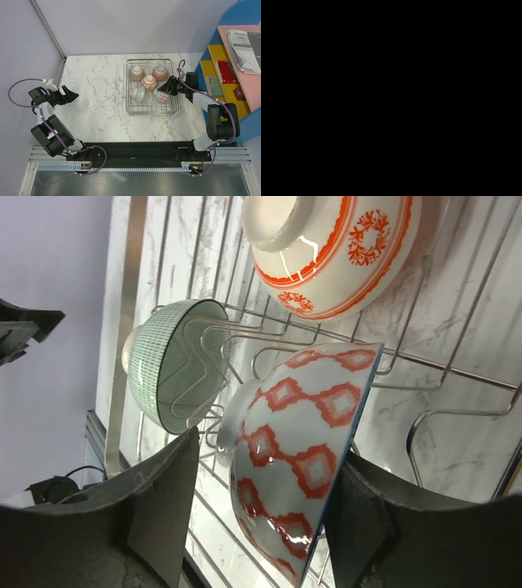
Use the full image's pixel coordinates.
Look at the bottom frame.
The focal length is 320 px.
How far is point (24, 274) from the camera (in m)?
0.666
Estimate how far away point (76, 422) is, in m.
0.841
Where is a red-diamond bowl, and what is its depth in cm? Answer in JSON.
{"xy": [302, 467], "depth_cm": 10.4}
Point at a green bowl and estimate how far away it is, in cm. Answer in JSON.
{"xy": [175, 370], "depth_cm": 22.8}
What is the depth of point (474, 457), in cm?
17.6
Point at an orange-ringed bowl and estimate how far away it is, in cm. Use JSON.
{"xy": [335, 249], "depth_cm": 16.5}
